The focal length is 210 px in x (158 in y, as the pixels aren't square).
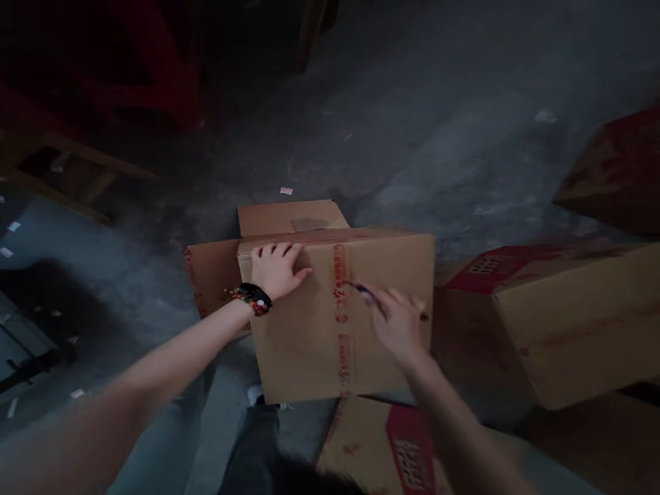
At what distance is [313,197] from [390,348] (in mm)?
668

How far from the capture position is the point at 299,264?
0.386 metres

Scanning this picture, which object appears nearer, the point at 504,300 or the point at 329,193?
the point at 504,300

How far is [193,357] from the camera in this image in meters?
0.201

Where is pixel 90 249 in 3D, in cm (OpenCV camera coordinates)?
(-84.3, 0.9, 54.3)

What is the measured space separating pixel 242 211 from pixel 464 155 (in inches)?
35.96

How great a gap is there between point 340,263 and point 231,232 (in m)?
0.482

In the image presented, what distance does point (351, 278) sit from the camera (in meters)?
0.449

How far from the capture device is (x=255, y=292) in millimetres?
305

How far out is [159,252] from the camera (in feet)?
2.047

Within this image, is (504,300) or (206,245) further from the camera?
(504,300)

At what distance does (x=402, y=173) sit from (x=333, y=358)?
2.843 ft

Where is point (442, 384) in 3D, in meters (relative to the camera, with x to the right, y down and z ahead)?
(0.118, 0.205, 0.300)

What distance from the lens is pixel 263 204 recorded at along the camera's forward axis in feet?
2.463

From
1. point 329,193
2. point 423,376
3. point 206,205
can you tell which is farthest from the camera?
point 329,193

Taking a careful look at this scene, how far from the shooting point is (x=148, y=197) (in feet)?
1.961

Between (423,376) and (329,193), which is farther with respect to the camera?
(329,193)

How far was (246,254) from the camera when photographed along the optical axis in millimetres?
364

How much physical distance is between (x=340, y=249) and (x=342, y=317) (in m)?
0.190

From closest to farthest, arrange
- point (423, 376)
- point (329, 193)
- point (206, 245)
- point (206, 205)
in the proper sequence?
point (423, 376)
point (206, 245)
point (206, 205)
point (329, 193)

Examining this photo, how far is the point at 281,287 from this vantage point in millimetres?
335

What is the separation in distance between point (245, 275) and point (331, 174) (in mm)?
660

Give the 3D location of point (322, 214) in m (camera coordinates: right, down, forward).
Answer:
(-0.029, -0.150, 0.769)
